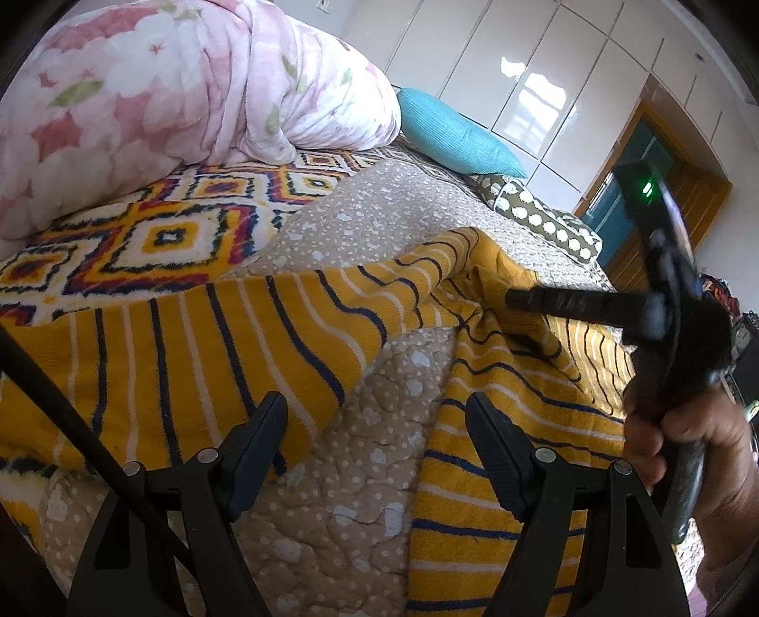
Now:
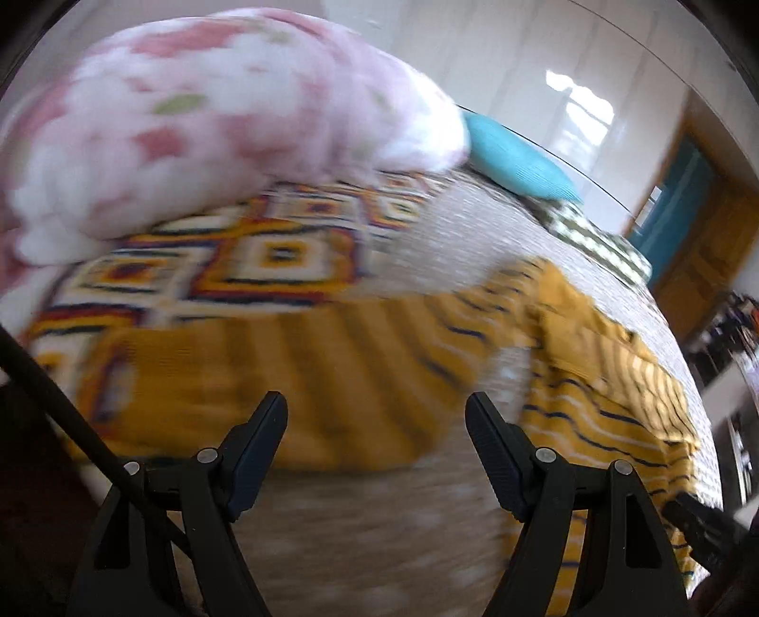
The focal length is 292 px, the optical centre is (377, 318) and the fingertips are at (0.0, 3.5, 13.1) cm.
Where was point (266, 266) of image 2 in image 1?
[150, 251]
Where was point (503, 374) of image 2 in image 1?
[412, 361]
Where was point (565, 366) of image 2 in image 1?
[498, 348]
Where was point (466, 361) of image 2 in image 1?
[354, 348]
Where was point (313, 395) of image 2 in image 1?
[161, 390]
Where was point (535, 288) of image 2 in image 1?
[459, 259]
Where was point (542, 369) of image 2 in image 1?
[466, 353]
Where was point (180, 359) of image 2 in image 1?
[47, 356]
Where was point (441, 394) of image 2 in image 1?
[314, 390]
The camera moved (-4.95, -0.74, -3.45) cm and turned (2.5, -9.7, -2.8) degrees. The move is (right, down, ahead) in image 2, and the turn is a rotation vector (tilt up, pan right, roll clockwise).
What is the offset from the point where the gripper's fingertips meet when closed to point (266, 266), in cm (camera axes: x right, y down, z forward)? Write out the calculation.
Match in image 1: (150, 251)
Lens distortion: too large to triangulate
Depth by eye ≈ 24.4 cm
Right of the camera ≈ -9.9 cm
Down from the camera ≈ -4.6 cm
From the fingertips = (right, down, depth) − fingertips = (-9.9, -4.6, 24.4) − (0.0, 3.5, 13.1) = (-9.9, -8.1, 11.3) cm
Between the fingers? no
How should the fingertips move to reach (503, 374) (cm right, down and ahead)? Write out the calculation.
Match in image 1: (412, 361)
Lens distortion: too large to triangulate
Depth by eye ≈ 23.0 cm
Right of the camera ≈ 10.8 cm
Down from the camera ≈ 4.8 cm
From the fingertips = (right, down, depth) − fingertips = (10.8, 4.8, 23.0) − (0.0, 3.5, 13.1) = (10.8, 1.3, 9.9) cm
Between the fingers? no
